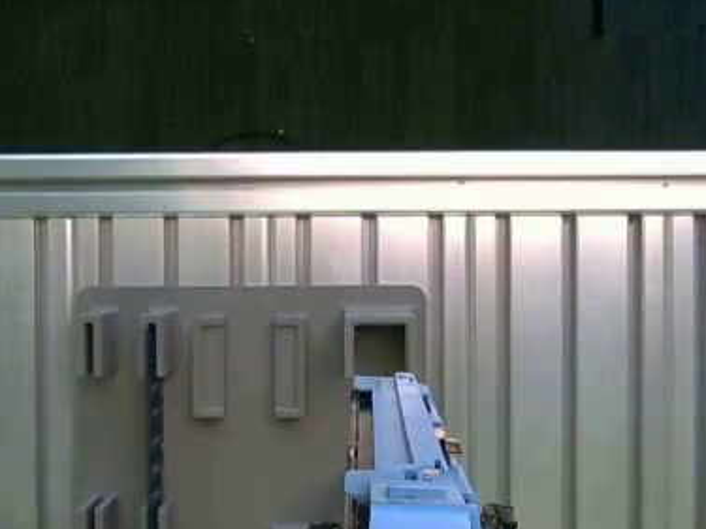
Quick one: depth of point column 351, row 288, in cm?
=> 43.9 centimeters
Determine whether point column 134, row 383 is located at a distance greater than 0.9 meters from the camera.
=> no
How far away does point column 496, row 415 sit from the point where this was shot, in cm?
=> 44.8 centimeters
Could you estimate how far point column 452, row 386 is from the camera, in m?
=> 0.447 meters
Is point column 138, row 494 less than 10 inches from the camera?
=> no
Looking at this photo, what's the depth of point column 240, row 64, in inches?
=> 49.0 inches
